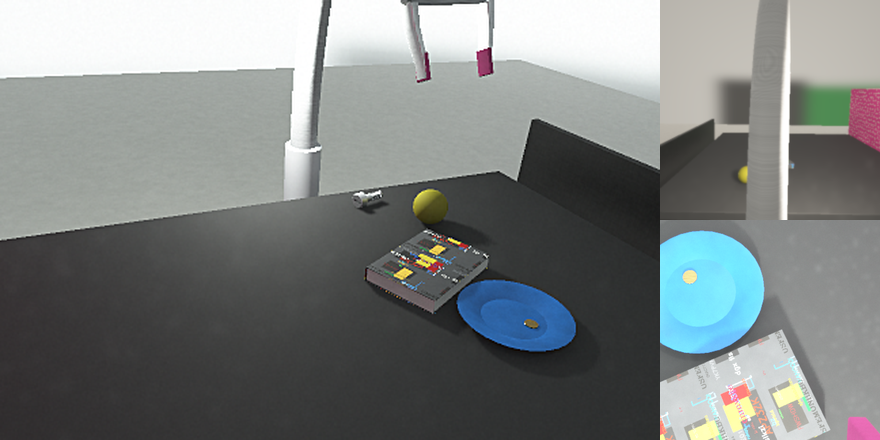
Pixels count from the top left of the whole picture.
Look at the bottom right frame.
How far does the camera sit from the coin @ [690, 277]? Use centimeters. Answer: Approx. 45.6 cm
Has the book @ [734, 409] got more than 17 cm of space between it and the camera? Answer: Yes
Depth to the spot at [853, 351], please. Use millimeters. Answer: Approx. 452 mm
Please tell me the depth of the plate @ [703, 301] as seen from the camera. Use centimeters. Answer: Approx. 45.2 cm
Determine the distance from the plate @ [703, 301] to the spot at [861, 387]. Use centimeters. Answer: Approx. 22.5 cm
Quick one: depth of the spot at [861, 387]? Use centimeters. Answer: Approx. 44.3 cm
